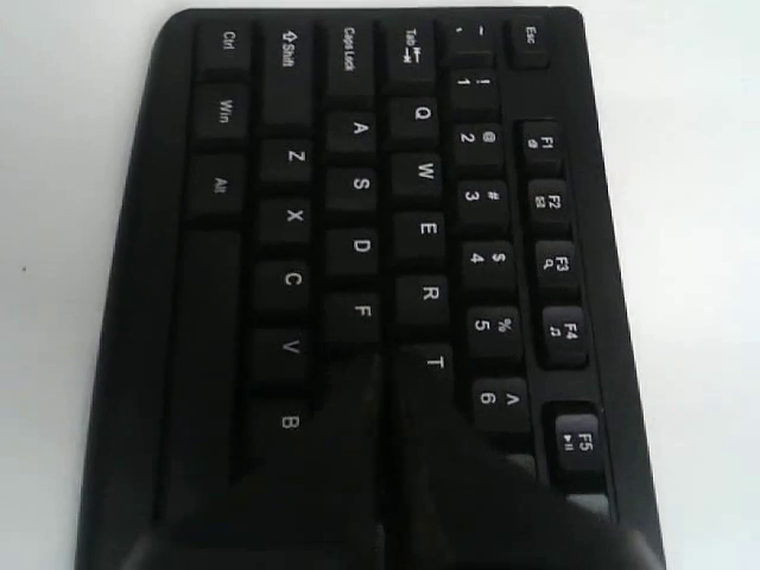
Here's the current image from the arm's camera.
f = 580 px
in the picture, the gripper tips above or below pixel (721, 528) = above
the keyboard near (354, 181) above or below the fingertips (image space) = above
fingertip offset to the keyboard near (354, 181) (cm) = 0.8 to the left / 3.6 up / 6.7 forward
